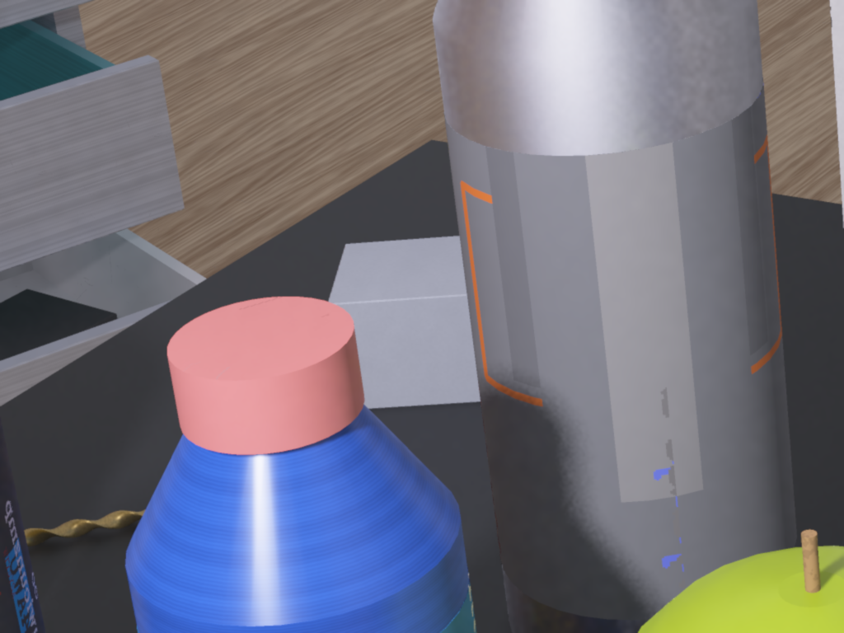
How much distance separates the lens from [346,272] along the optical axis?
0.674 m

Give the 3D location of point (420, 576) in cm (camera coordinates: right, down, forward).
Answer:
(0.0, 4.1, 43.1)

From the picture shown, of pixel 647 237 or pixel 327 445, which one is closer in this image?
pixel 327 445

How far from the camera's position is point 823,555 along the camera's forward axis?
0.447m

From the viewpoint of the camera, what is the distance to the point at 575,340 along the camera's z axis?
1.689 feet

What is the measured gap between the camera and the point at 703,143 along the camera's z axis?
0.501 metres

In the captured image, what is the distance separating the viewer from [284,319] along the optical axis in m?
0.438

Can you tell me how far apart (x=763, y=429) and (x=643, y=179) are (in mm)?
64

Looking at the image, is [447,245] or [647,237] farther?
[447,245]

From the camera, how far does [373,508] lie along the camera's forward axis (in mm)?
430

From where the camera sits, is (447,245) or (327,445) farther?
(447,245)

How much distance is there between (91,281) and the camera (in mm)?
1709

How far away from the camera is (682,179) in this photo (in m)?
0.502

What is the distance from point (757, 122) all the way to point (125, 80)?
3.402 feet

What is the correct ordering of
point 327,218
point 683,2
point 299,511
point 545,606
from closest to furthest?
point 299,511 → point 683,2 → point 545,606 → point 327,218

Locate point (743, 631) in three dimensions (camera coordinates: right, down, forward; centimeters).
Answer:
(5.1, 5.0, 43.0)

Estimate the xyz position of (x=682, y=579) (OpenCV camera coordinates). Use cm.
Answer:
(5.1, 5.2, 53.5)

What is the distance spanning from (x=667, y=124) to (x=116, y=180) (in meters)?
1.064

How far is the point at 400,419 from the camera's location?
26.11 inches

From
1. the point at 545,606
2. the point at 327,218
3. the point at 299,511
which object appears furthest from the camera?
the point at 327,218

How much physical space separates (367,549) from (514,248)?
10.2 cm

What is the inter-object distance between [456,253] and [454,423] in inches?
1.79
